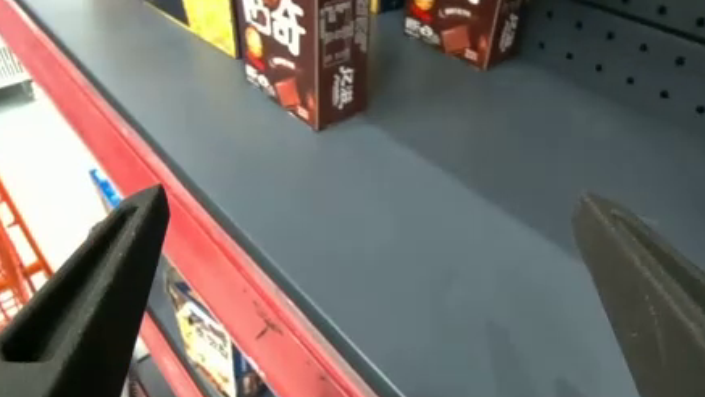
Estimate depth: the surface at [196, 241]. 32.0 centimeters
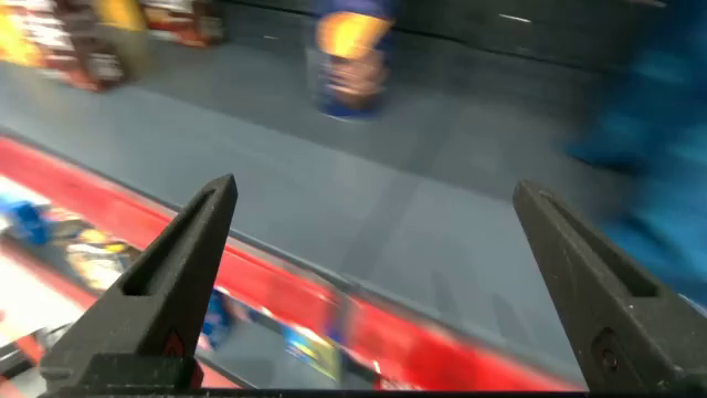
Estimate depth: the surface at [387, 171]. 33.1 centimeters
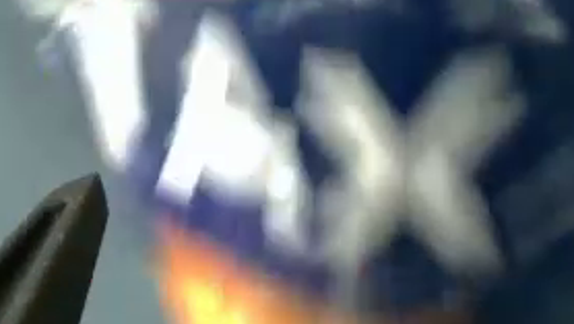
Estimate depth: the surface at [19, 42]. 31.0 centimeters
